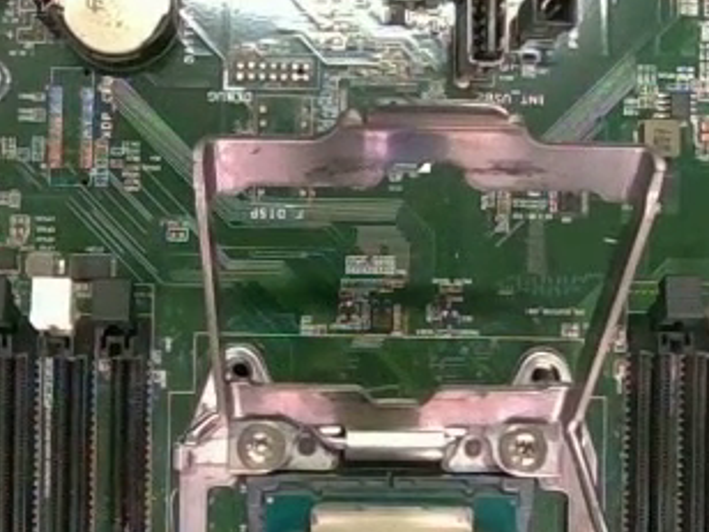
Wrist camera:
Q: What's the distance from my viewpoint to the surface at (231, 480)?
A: 6.5in.
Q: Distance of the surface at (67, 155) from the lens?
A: 6.6in.
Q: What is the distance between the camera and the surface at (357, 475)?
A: 6.4in.
